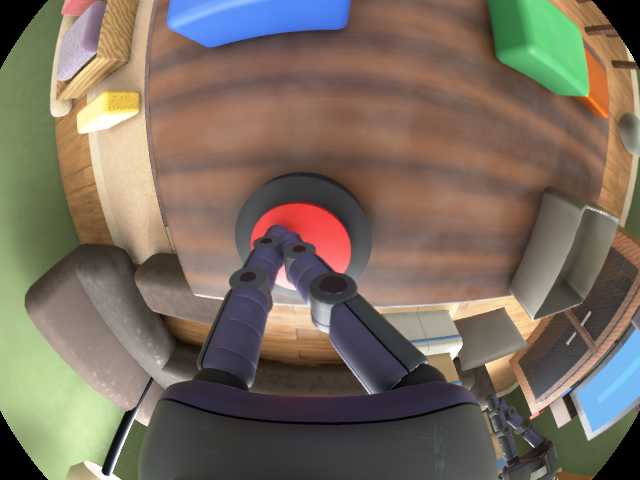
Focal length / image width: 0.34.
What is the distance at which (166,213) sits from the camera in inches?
7.18

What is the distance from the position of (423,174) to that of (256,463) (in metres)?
0.183

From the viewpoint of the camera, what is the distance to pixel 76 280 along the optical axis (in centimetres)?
83.3

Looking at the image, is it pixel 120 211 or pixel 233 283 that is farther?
pixel 120 211

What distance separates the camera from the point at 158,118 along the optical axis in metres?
0.138

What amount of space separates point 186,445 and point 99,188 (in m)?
1.859

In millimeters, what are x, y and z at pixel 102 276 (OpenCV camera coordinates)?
(-1317, 221, 841)

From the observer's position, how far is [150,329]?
1174 mm

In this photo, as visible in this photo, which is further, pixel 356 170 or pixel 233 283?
pixel 356 170

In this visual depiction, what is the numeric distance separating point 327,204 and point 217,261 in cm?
13.1

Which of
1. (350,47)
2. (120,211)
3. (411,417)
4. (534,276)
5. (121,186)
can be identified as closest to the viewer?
(411,417)

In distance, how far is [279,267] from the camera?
0.116 meters

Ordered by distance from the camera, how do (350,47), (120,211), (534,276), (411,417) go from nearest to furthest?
1. (411,417)
2. (350,47)
3. (534,276)
4. (120,211)

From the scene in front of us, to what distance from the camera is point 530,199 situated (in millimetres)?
149

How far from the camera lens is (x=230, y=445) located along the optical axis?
2.3 cm

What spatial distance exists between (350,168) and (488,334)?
127.8 cm

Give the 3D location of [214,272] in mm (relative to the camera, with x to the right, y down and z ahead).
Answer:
(-112, 34, 211)

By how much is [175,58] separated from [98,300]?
174.0cm

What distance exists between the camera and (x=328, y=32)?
0.107m

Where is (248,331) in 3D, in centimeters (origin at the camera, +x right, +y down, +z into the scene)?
(-2.4, 3.1, 6.7)

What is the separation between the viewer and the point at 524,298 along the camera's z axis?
0.166 metres

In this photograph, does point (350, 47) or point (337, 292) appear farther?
point (350, 47)

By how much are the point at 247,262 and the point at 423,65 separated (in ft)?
0.589
